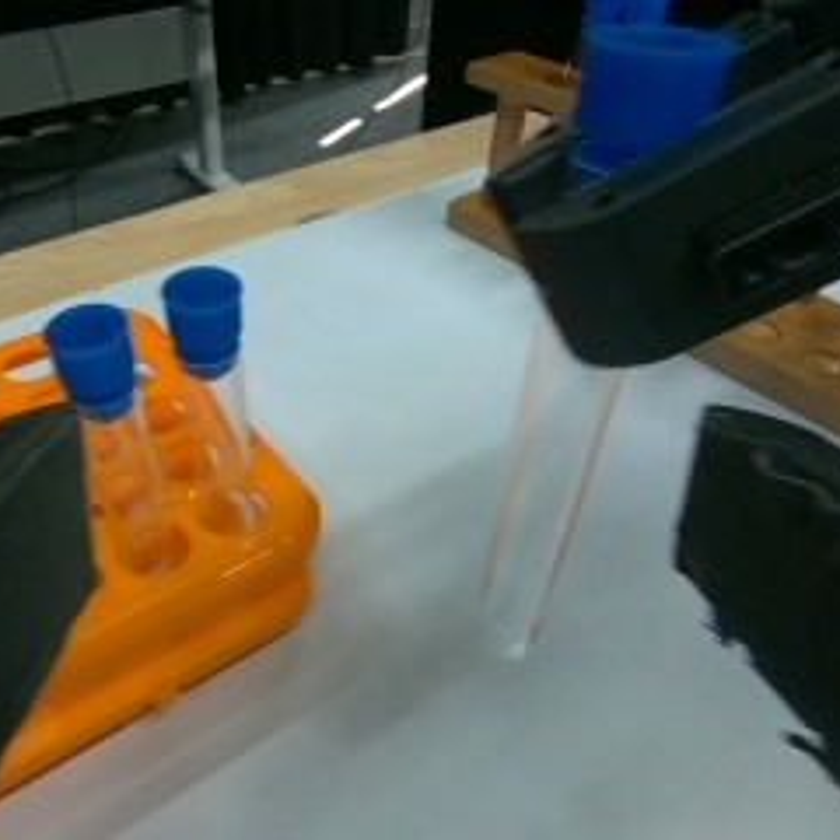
(1) Is a left pan the correct fix for the test tube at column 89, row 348 being off-centre?
Solution: yes
(2) A person stands in front of the camera, facing it. Which of their hands, left or right, is nearer to the smooth blue plastic cap at column 197, row 292?
Solution: right
(3) Which half of the picture would contain the test tube, right or left, after a flip that keeps the left and right edges where they are?
Solution: left
